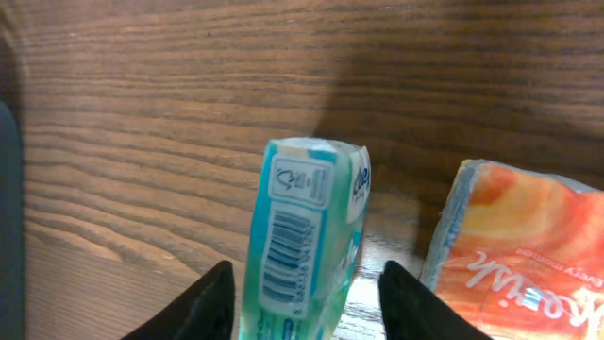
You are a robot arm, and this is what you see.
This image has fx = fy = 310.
- Tell me the horizontal and vertical moves to align the end effector with the orange-printed packet at <514, 264>.
- 0.062 m to the right and 0.009 m up
- The green packet at <315, 178>, left or right of the fingertips, and how much?
- 0.004 m to the right
- In this wrist-cam shot, should you move up or down to point straight at the green packet at <315, 178>?
- up
